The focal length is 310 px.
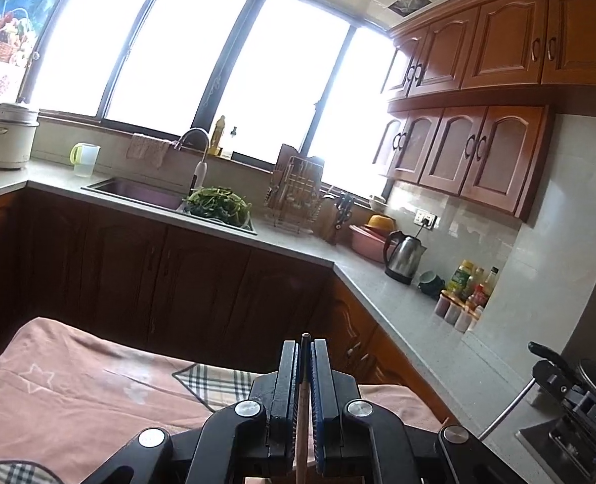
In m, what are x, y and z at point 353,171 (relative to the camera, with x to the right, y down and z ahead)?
(0.365, -0.470, 2.023)

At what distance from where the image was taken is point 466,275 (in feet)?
3.98

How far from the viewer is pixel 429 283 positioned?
4.380 feet

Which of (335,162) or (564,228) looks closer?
(564,228)

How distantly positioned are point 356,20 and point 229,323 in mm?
2000

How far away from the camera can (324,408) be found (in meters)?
0.08

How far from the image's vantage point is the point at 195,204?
1.37 m

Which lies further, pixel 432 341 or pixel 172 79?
pixel 172 79

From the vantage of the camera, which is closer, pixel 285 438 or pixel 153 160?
pixel 285 438

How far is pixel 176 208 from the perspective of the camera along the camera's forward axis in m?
1.36

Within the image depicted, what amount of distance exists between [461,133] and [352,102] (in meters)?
0.95

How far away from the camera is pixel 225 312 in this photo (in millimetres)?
1300

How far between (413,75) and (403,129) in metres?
0.32

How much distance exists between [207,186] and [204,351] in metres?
0.85

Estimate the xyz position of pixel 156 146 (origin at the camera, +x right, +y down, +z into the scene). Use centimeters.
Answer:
(-75.9, -52.7, 150.9)

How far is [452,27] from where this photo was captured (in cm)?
111.5

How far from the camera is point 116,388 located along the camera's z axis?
0.36 m

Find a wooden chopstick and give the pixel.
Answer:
[302,448]
